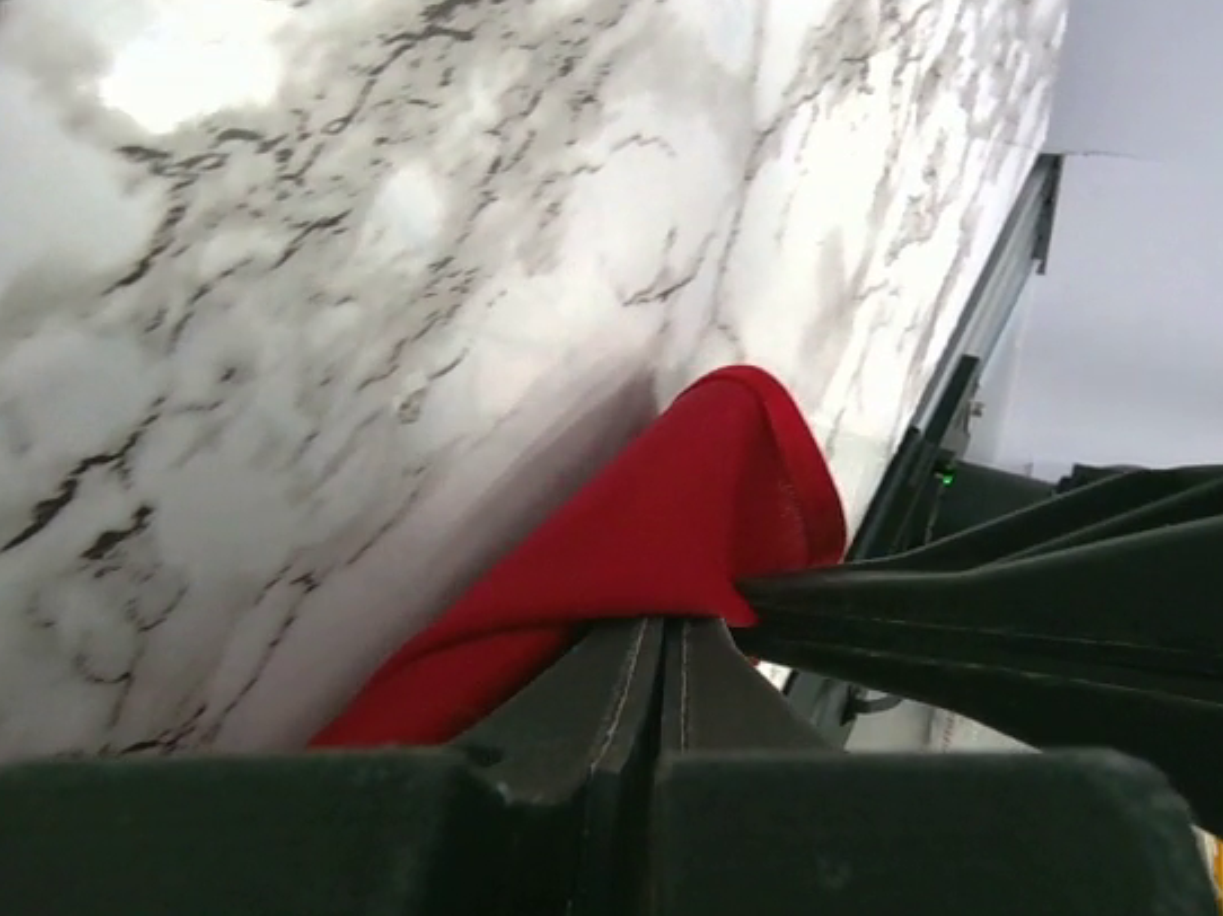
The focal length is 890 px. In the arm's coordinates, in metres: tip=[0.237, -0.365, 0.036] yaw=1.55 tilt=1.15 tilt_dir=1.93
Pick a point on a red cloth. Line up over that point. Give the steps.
Red cloth: pixel (720, 497)
Where the gripper would land: (573, 564)
Gap right in the image ≈ 0.001 m
Gap up in the image ≈ 0.021 m
Image right, in the arm's axes = (cos(yaw), sin(yaw)) = (cos(1.55), sin(1.55)) = (0.021, 1.000)
Image up, in the arm's axes = (-sin(yaw), cos(yaw)) = (-1.000, 0.021)
Move = gap right × image right + gap up × image up = 0.001 × (0.021, 1.000) + 0.021 × (-1.000, 0.021) = (-0.021, 0.001) m
New position = tip + move = (0.237, -0.365) + (-0.021, 0.001) = (0.216, -0.364) m
Length of the move = √((-0.021)² + 0.001²) = 0.021 m
Lined up to begin with (within 0.02 m)? 0.021 ≥ 0.02, so no
